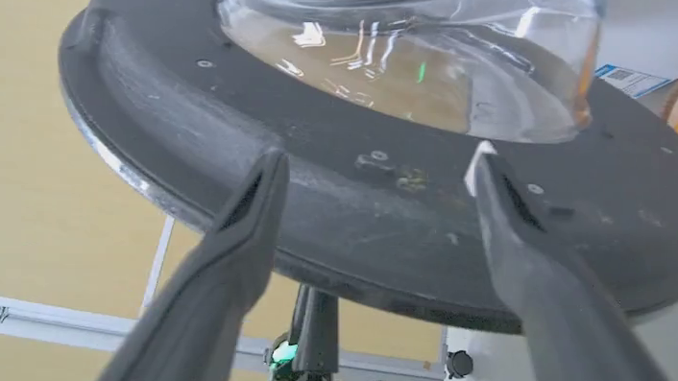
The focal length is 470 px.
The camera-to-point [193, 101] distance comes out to 20.3cm.
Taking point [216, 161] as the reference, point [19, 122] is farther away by 121.7cm.
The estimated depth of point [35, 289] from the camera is 146.0cm.
